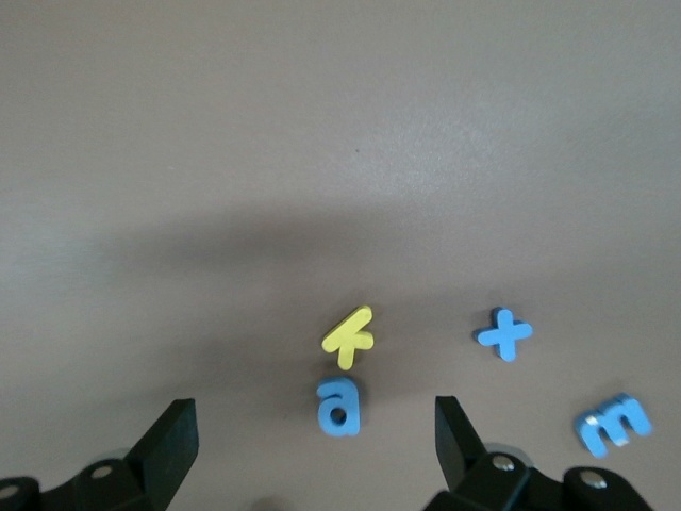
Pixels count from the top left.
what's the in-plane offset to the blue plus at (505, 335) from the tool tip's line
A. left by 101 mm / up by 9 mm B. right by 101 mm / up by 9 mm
B. right by 101 mm / up by 9 mm
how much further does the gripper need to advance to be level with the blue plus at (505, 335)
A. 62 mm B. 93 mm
A. 62 mm
